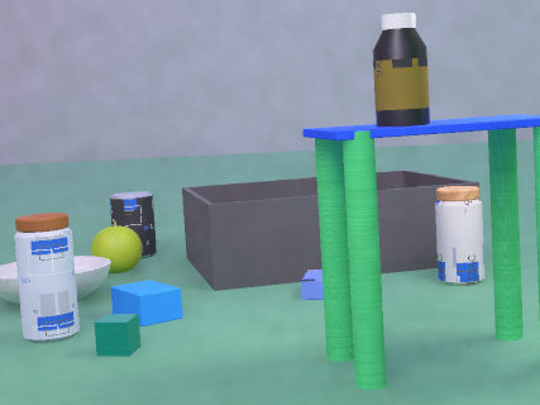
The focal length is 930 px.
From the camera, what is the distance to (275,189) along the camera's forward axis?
1596 mm

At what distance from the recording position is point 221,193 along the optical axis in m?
1.58

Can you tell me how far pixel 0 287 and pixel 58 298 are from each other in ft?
0.68

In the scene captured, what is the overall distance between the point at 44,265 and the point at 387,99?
448mm

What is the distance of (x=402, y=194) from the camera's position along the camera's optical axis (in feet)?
4.39

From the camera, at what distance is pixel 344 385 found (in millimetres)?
838

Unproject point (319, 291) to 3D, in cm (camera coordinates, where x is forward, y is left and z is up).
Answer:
(119.3, -6.3, -11.4)

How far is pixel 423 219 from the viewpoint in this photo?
134.7 centimetres

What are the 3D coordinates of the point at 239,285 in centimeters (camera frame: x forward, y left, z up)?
(129.8, 4.2, -11.5)

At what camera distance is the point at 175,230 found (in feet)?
6.34

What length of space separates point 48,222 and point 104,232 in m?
0.42

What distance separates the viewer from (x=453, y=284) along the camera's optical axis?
1.23 metres

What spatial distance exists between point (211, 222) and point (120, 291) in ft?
0.62

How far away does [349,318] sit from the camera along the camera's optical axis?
2.999ft
